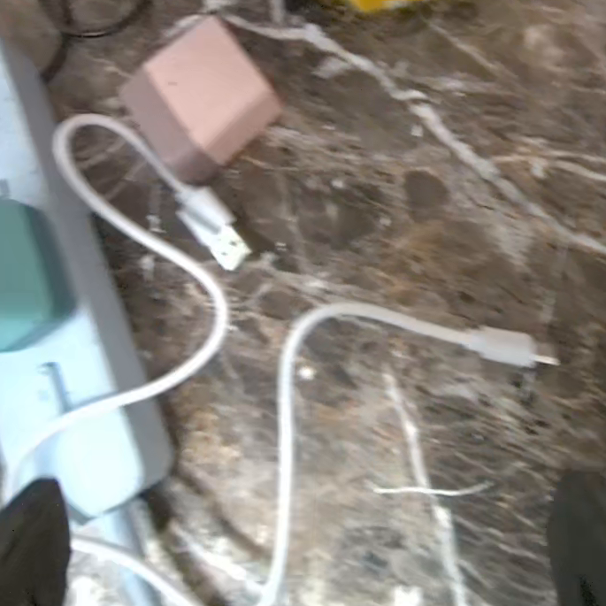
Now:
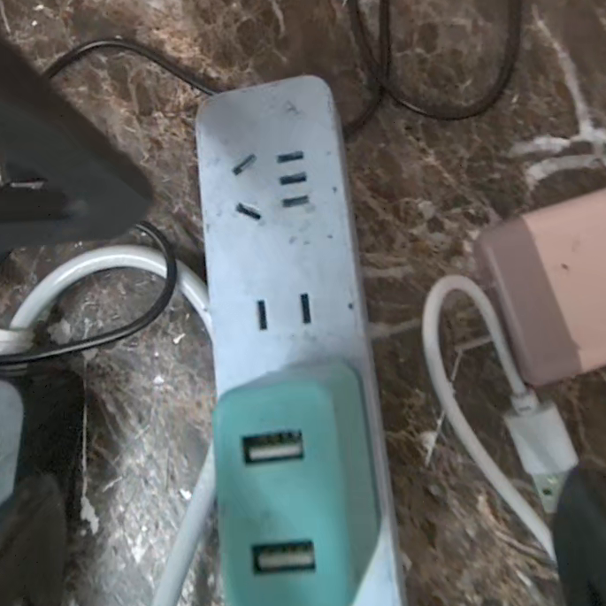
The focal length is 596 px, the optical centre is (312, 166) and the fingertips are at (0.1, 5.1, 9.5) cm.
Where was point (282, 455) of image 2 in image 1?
out of view
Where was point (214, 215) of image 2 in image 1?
out of view
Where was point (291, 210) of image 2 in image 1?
out of view
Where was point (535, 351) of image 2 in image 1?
[165, 148]
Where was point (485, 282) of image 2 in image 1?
[124, 118]
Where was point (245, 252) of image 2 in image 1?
out of view
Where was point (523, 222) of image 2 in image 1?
[144, 68]
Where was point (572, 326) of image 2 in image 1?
[184, 118]
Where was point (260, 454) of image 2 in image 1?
out of view
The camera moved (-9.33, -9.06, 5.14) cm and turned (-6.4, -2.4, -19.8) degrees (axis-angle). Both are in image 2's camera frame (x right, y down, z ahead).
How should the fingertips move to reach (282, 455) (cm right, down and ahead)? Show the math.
Same point in image 1: out of view, so can't triangulate
Depth: about 11.7 cm
Right of the camera: about -0.6 cm
Down from the camera: about 5.3 cm
From the fingertips = (right, down, depth) - fingertips = (-0.6, 5.3, 11.7) - (0.1, 5.1, 9.5) = (-0.7, 0.2, 2.2) cm
Is that point where the fingertips would close? no
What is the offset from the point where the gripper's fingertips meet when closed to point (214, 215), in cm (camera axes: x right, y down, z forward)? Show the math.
Same point in image 1: out of view, so can't triangulate
Depth: about 17.8 cm
Right of the camera = (x - centre x) * depth / focal length = (214 - 312) * 17.8 / 596 = -2.9 cm
Down from the camera = (y - centre y) * depth / focal length = (215 - 166) * 17.8 / 596 = 1.5 cm
From the fingertips = (right, down, depth) - fingertips = (-2.9, 1.5, 17.8) - (0.1, 5.1, 9.5) = (-3.0, -3.6, 8.3) cm
Is that point where the fingertips would close? no
